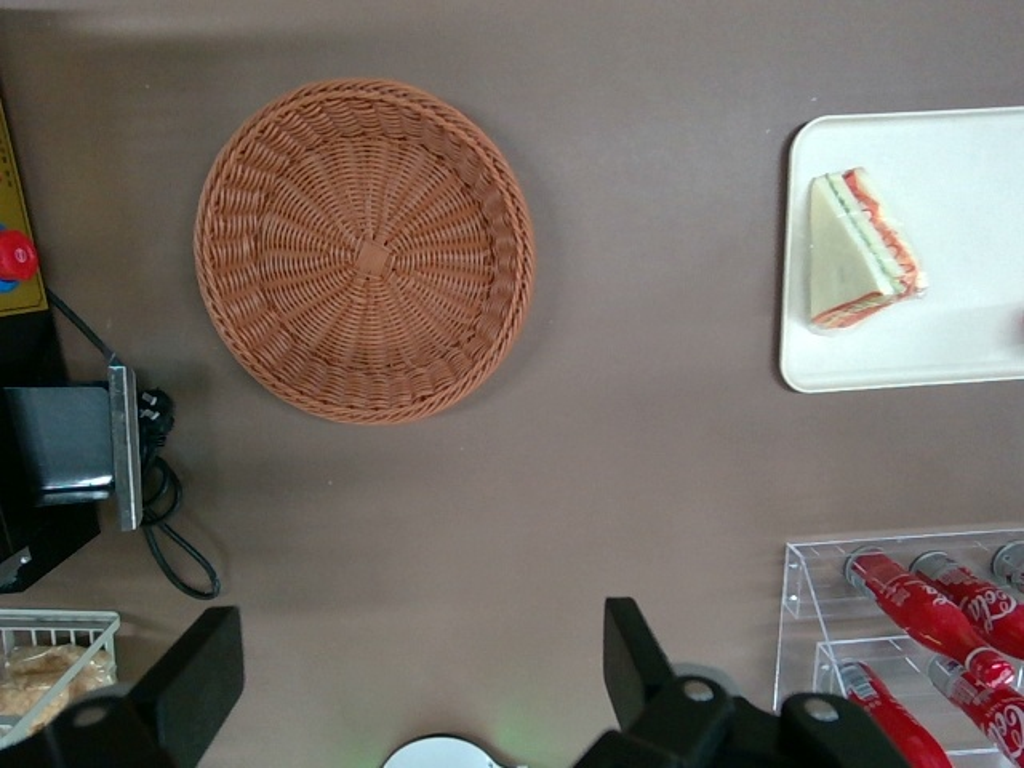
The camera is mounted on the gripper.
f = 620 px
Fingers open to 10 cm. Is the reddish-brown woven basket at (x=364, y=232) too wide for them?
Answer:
yes
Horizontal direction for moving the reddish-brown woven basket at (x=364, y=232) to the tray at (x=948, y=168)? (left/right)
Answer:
right
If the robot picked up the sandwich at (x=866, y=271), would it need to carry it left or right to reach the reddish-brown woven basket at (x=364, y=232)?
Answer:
left
